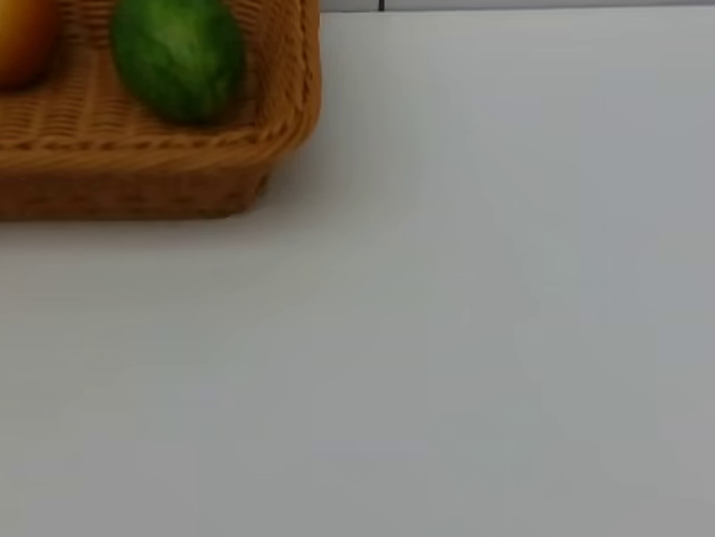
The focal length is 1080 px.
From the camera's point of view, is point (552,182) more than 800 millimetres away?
No
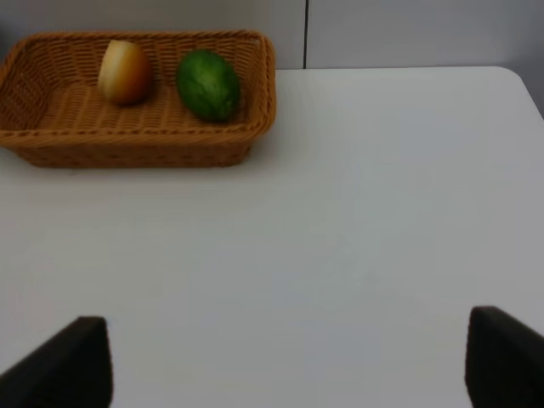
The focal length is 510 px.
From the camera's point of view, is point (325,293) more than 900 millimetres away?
No
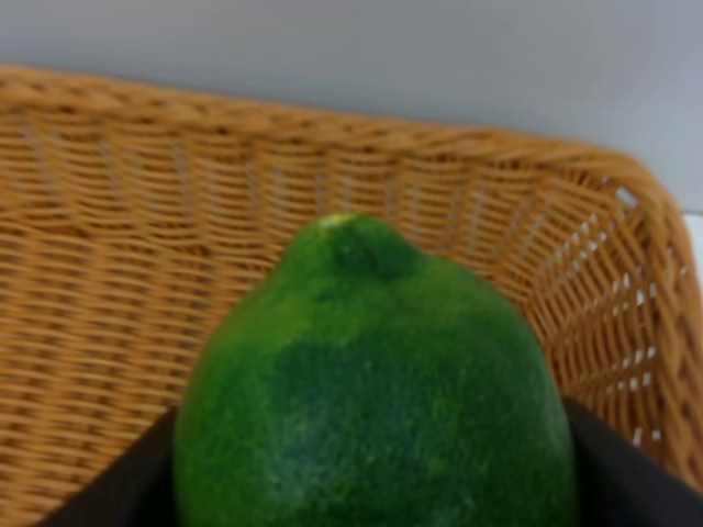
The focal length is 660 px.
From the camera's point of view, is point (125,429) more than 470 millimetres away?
No
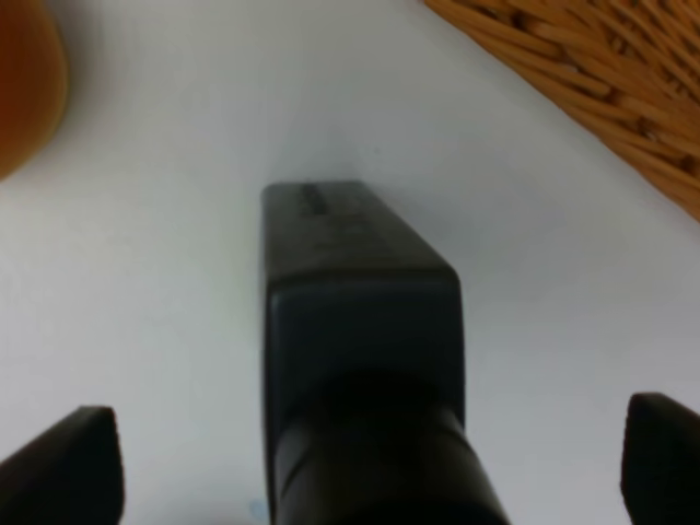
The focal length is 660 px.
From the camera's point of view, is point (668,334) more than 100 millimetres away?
Yes
